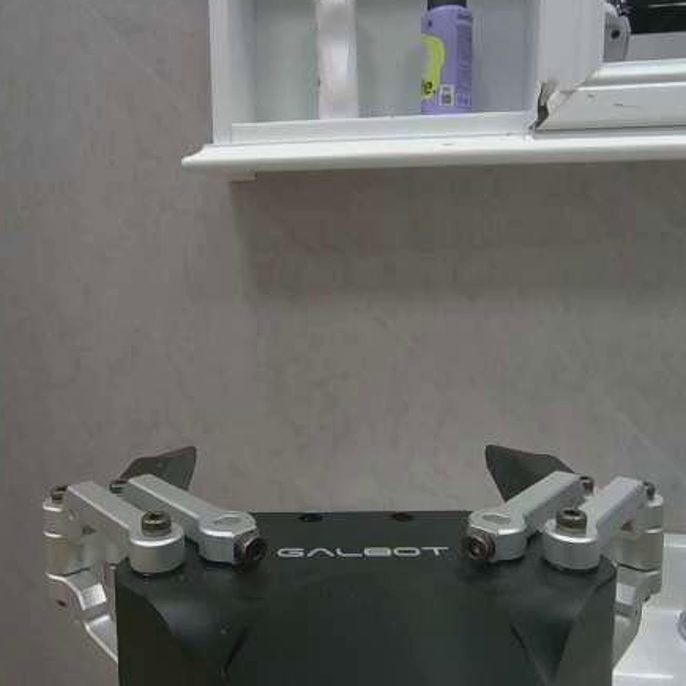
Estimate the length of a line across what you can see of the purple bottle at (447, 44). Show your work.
Real size ≈ 4.0 cm
Edge pixels: (425, 44), (472, 44)
Size in pixels = 472 - 425 = 47 px
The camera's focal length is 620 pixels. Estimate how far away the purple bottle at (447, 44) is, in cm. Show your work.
Distance from the camera = focal length × real size / size in pixels = 620 × 4.0 / 47 = 52.8 cm
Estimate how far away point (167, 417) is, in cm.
69.4
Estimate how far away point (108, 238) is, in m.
0.68
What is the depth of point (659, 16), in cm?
52.6
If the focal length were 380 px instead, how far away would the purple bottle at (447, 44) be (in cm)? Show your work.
Distance from the camera = focal length × real size / size in pixels = 380 × 4.0 / 47 = 32.3 cm
